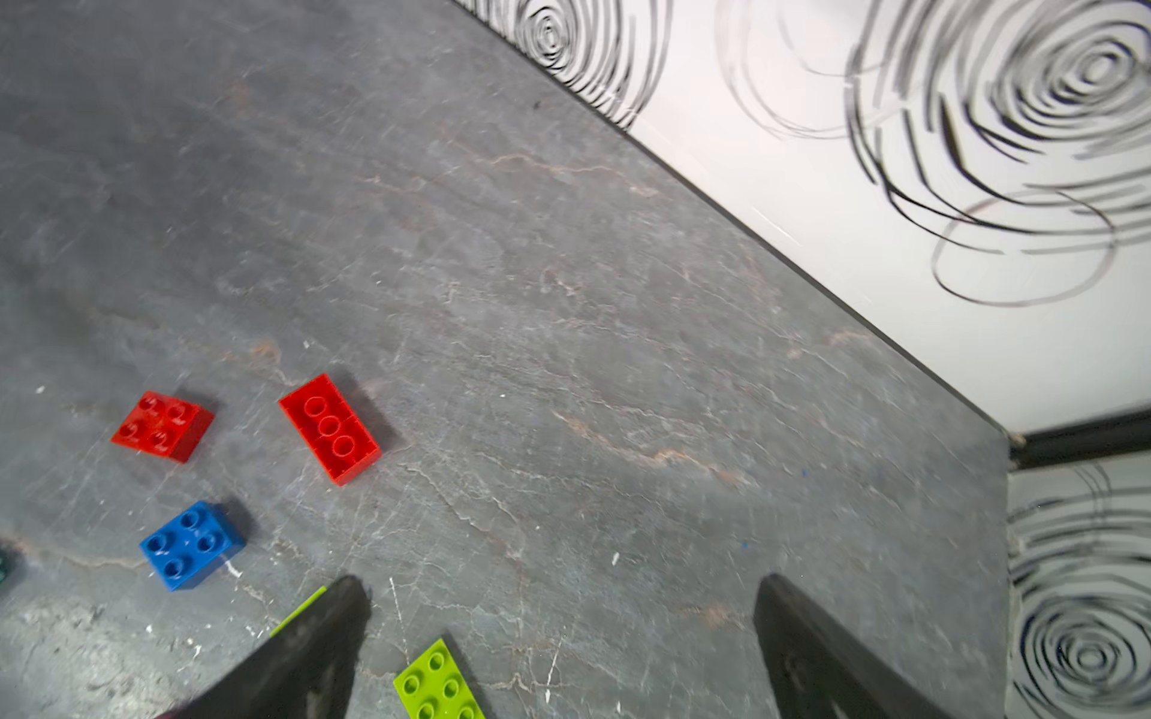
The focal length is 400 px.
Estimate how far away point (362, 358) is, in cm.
30.8
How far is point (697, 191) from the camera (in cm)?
50.2
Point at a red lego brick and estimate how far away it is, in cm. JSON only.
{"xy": [337, 438], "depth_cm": 26.2}
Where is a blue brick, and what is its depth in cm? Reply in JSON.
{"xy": [189, 547], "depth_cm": 22.3}
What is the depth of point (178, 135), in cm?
34.1
